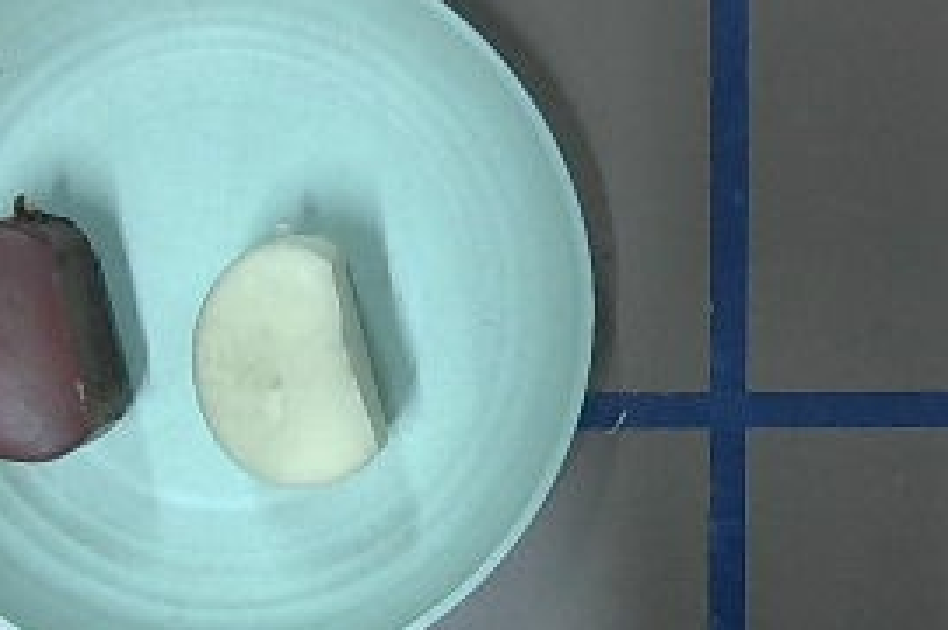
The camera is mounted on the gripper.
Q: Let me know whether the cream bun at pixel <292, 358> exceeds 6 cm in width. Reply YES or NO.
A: NO
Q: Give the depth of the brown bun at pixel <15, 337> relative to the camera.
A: 40.4 cm
